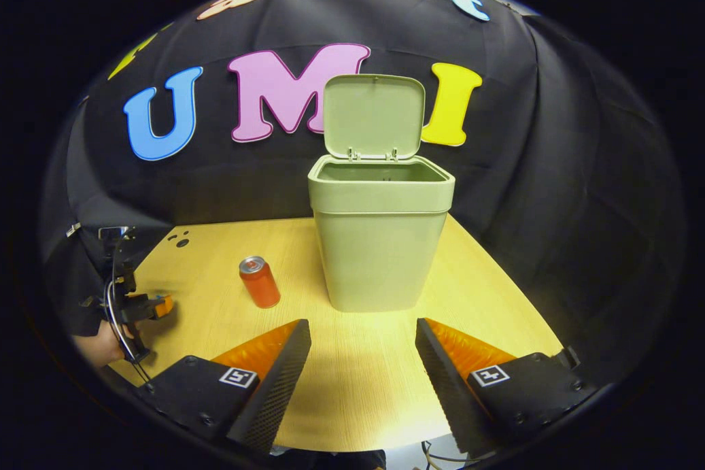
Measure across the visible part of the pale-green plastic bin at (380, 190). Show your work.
Physical span ≈ 18.6 cm
Opposite edges: (309, 193), (453, 193)
Span in the image = 453 − 309 = 144 px
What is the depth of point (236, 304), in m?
0.403
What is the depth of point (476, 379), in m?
0.062
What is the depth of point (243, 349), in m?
0.094
